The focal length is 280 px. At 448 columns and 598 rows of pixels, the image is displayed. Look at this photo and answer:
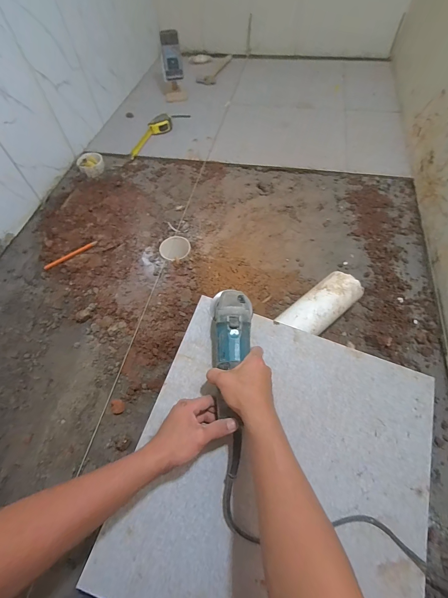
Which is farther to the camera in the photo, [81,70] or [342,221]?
[81,70]

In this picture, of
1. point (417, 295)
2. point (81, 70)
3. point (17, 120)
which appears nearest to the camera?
point (417, 295)

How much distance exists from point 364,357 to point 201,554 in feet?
1.448

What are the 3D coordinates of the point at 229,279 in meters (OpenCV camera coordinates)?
(0.014, -0.055, 0.789)

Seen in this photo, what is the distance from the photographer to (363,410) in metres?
0.534

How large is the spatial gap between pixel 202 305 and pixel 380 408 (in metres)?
0.395

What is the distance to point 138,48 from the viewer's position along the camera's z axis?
1387 mm

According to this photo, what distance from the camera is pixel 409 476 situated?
1.620 ft

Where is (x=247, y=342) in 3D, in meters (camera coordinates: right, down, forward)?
(0.041, 0.077, 0.502)

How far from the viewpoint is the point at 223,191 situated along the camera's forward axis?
980 mm

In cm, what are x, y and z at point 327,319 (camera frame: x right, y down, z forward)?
(22.7, 4.4, 62.4)

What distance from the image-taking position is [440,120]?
0.859m

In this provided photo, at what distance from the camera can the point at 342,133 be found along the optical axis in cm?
111.2

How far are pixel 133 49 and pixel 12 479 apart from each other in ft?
5.681

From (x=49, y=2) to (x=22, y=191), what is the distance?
23.41 inches

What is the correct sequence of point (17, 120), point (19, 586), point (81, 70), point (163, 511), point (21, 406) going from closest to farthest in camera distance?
point (19, 586) → point (163, 511) → point (21, 406) → point (17, 120) → point (81, 70)

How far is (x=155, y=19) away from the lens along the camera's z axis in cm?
149.4

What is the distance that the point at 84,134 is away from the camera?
1.116 metres

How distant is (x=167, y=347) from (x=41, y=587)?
451 mm

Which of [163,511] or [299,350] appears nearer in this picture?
[163,511]

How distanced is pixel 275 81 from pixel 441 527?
5.581 feet

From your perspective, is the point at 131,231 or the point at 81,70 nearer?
the point at 131,231

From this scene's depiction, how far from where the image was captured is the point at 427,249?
793 mm
